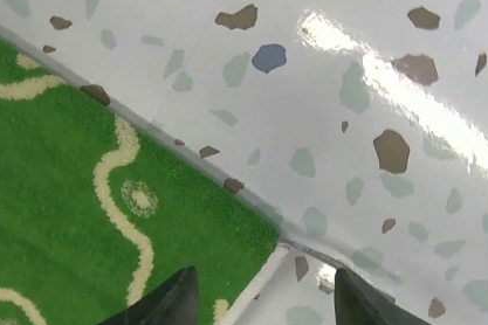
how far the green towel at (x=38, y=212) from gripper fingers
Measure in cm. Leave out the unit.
15

